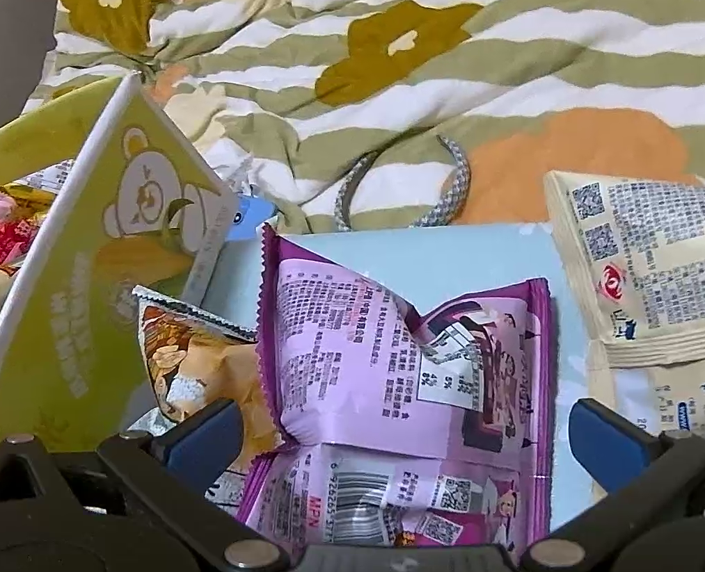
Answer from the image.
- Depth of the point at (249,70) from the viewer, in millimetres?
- 805 mm
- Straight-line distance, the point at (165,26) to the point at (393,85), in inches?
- 25.7 in
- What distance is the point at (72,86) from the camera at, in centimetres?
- 98.1 cm
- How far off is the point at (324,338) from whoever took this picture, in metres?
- 0.151 m
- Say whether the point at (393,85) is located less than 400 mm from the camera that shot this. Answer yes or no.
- no
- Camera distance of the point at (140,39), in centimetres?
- 98.2 cm
